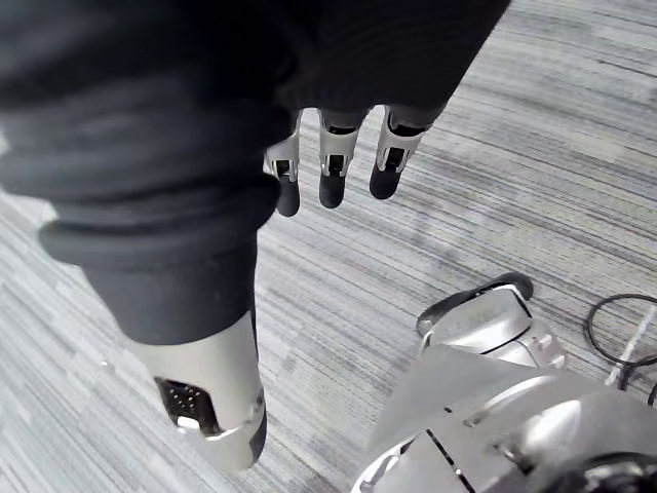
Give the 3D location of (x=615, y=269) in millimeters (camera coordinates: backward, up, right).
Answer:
(-464, -16, 450)

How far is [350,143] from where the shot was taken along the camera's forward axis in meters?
0.167

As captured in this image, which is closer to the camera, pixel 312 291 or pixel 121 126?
pixel 121 126

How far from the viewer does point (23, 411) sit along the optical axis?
948mm

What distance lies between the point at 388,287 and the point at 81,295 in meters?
0.871

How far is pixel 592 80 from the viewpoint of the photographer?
498 millimetres

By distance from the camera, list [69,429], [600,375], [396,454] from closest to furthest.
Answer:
[396,454] → [600,375] → [69,429]

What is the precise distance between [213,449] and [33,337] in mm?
1244

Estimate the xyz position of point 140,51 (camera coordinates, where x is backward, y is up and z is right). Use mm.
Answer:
(-36, 24, -21)

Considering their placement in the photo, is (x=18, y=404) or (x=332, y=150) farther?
(x=18, y=404)

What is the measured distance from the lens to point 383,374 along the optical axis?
1.868ft

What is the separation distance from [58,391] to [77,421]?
0.384 ft

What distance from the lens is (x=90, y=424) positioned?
83.2cm

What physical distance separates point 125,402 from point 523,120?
107.1 centimetres

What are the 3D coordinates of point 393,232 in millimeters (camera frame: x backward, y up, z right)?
(-587, 50, 142)

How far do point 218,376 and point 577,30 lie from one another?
764 mm

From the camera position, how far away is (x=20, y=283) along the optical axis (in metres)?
1.009

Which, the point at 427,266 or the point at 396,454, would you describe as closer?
the point at 396,454

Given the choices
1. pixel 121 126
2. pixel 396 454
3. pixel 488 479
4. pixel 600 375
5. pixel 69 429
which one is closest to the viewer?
pixel 121 126

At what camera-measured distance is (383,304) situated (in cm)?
58.2

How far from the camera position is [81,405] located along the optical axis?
851 millimetres

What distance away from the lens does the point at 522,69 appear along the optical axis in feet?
1.765

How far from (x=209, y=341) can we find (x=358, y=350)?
560 millimetres
